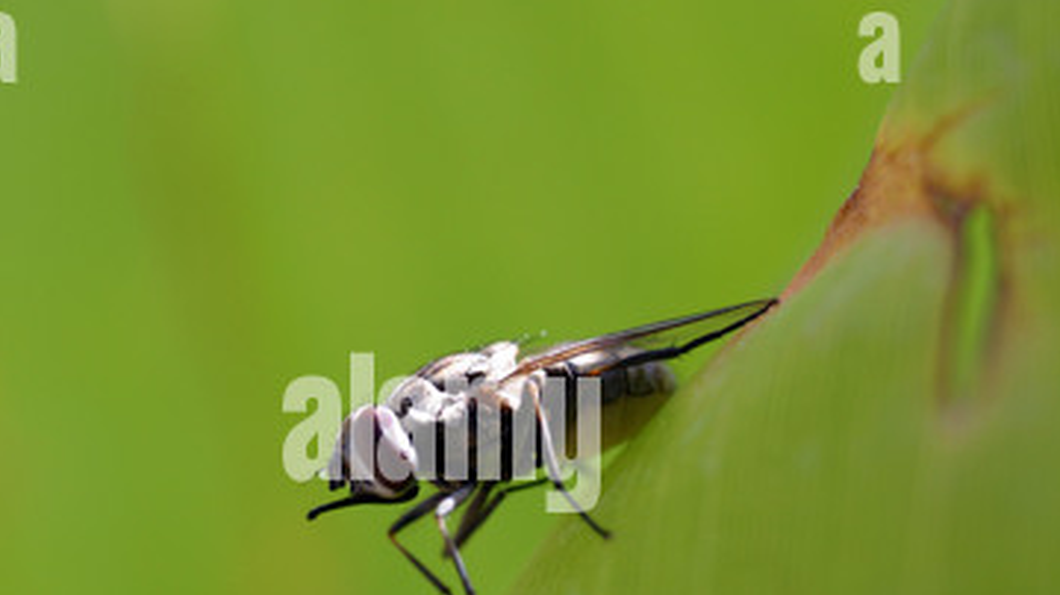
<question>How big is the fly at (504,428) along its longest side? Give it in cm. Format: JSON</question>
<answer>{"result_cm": 1.0}</answer>
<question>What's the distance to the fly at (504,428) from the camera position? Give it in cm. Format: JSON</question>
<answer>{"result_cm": 4.7}</answer>
